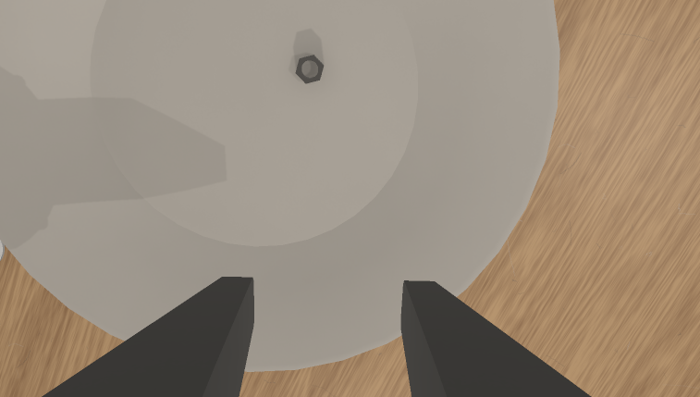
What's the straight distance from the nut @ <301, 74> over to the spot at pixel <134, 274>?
10.6 cm
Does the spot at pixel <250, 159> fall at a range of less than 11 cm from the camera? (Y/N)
N
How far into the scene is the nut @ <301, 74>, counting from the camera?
21.8 cm
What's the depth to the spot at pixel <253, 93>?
22.5 cm
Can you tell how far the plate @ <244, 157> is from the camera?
23.1 cm
